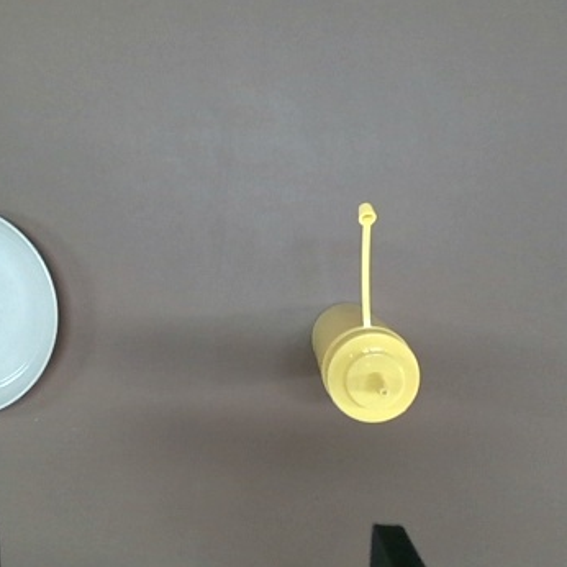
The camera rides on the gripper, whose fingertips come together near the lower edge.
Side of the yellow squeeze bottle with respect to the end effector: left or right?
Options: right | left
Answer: right
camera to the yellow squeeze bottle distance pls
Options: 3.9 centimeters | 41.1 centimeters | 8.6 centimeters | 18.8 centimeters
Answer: 41.1 centimeters
